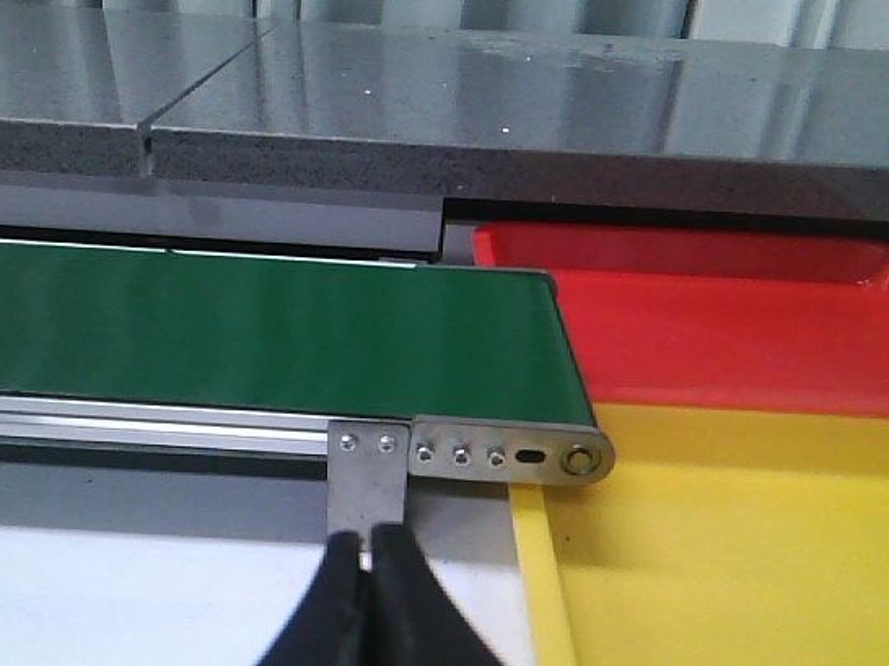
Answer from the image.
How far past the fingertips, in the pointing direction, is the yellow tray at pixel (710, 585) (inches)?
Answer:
7.4 inches
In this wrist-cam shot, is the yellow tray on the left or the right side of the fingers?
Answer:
right
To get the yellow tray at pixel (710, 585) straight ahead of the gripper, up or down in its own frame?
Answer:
down
